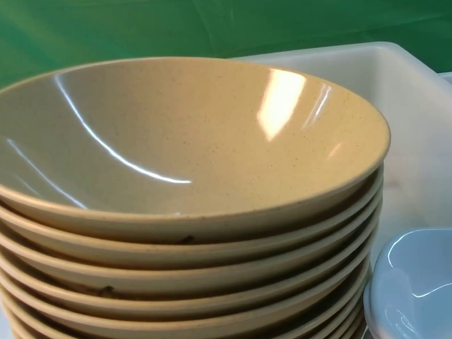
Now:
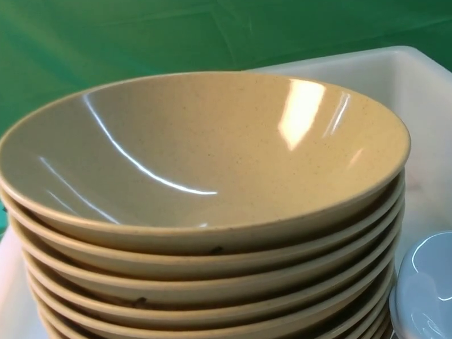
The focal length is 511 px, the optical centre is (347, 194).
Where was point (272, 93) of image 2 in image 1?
[252, 82]
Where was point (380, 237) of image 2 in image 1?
[357, 231]
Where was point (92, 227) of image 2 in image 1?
[57, 212]
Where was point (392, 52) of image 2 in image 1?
[375, 47]
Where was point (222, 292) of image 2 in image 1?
[192, 282]
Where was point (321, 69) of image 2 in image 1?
[303, 61]
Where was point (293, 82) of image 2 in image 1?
[273, 71]
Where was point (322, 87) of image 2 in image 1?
[303, 78]
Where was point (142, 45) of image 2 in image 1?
[119, 28]
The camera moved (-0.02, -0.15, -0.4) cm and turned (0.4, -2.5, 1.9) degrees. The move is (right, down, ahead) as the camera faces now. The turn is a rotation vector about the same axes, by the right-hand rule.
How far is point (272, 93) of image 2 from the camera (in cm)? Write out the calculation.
Match in image 1: (252, 82)
Lens distortion: small
Without the rotation = (252, 82) rotated by (-0.4, 2.5, -1.9) degrees = (271, 89)
Shift in y = 89 − 93 = -4 px, too small to triangulate
Depth by eye ≈ 37.0 cm
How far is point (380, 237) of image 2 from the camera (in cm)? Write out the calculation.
Match in image 1: (357, 231)
Lens distortion: small
Without the rotation = (357, 231) rotated by (-0.4, 2.5, -1.9) degrees = (381, 234)
Shift in y = 234 − 237 = -3 px, too small to triangulate
Depth by eye ≈ 27.7 cm
